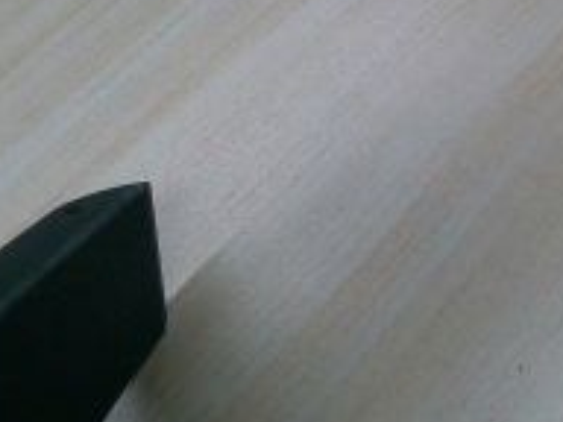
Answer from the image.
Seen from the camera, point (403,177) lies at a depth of 113 millimetres.
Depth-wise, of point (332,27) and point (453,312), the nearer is point (453,312).
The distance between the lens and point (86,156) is 127 millimetres.
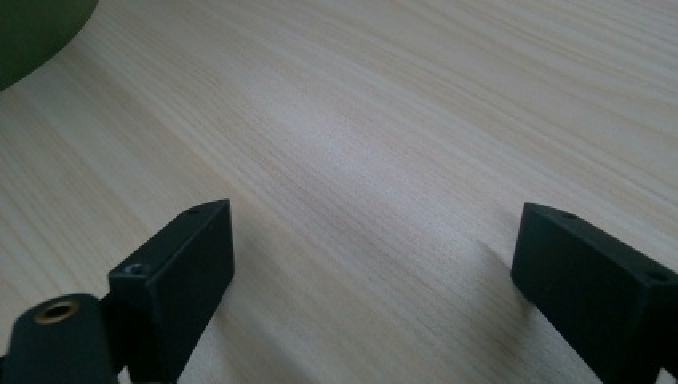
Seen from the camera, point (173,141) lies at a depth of 129 millimetres.
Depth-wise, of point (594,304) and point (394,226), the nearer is point (594,304).
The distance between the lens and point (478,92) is 141 millimetres.
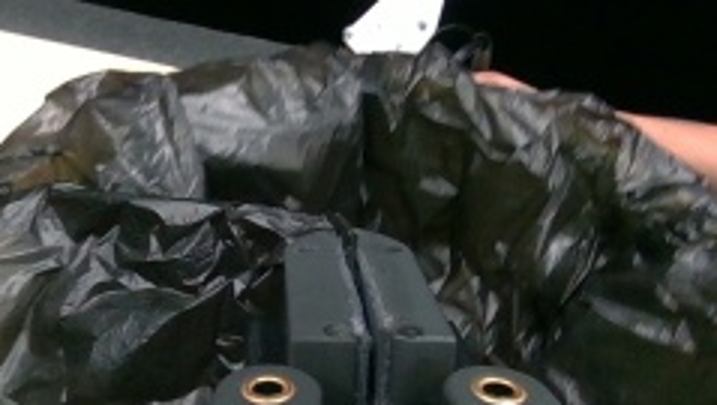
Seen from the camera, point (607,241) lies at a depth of 229 millimetres.
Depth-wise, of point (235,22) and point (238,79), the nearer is point (238,79).
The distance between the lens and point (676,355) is 192 millimetres.
